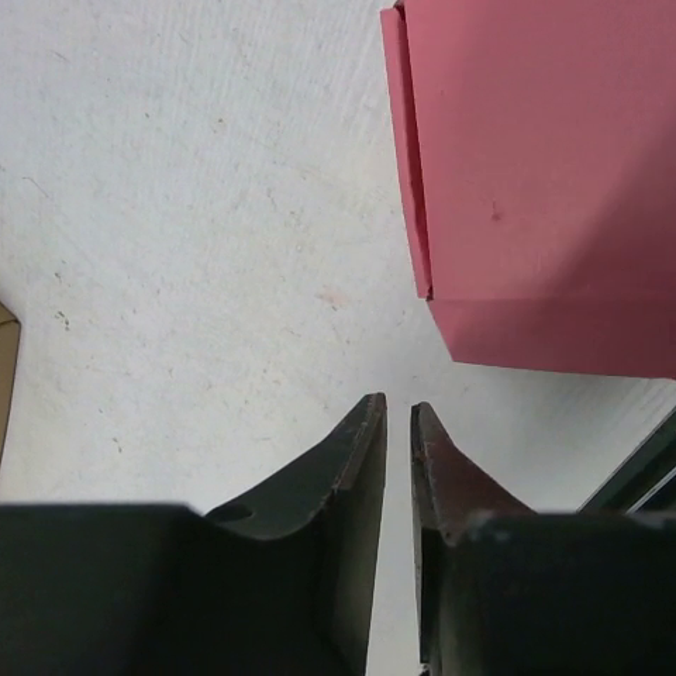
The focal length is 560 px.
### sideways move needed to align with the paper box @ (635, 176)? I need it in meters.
right 0.054

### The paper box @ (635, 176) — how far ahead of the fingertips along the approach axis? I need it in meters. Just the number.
0.026

